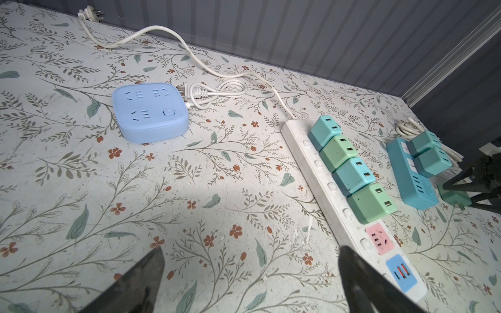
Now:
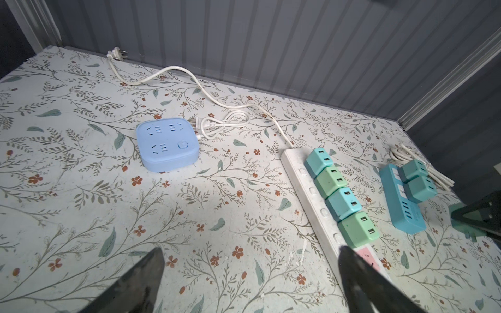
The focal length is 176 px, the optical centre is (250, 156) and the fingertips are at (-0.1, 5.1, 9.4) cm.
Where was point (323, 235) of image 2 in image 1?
[331, 211]
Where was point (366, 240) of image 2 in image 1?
[381, 214]
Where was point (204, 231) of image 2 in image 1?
[196, 209]
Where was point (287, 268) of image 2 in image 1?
[292, 247]
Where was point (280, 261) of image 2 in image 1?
[283, 240]
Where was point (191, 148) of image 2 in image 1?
[179, 116]
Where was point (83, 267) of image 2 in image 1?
[46, 251]
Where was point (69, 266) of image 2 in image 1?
[27, 251]
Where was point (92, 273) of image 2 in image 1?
[57, 258]
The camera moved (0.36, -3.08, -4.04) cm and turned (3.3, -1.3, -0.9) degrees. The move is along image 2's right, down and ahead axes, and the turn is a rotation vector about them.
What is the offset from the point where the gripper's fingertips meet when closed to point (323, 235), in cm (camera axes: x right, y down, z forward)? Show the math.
Same point in image 1: (331, 211)
Lens distortion: small
Without the rotation = (331, 211) rotated by (-3.3, 1.3, 0.9) degrees = (337, 224)
Disparity in x = 337 - 323 = 14 px
Pixels from centre = 337 - 250 = 87 px
Depth = (focal length * move right - pixels from centre * move ahead) / disparity = (176 * 0.36 - 87 * (-4.04)) / 14 = (63.36 - (-351.48)) / 14 = 414.84 / 14 = 29.6 cm
Right of the camera: about 12.2 cm
Down from the camera: about 12.5 cm
Offset = (right, down, depth) - fingertips = (12.2, 12.5, 29.6) - (-0.1, 5.1, 9.4) = (12.3, 7.4, 20.2) cm
Is that point where the fingertips would close? no
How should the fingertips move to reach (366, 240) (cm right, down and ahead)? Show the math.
Same point in image 1: (381, 214)
Lens distortion: small
Without the rotation = (381, 214) rotated by (-3.3, 1.3, 0.9) degrees = (389, 229)
Disparity in x = 389 - 366 = 23 px
Pixels from centre = 389 - 250 = 139 px
Depth = (focal length * move right - pixels from centre * move ahead) / disparity = (176 * 0.36 - 139 * (-4.04)) / 23 = (63.36 - (-561.56)) / 23 = 624.92 / 23 = 27.2 cm
Right of the camera: about 17.9 cm
Down from the camera: about 12.2 cm
Offset = (right, down, depth) - fingertips = (17.9, 12.2, 27.2) - (-0.1, 5.1, 9.4) = (18.0, 7.1, 17.8) cm
Is that point where the fingertips would close? no
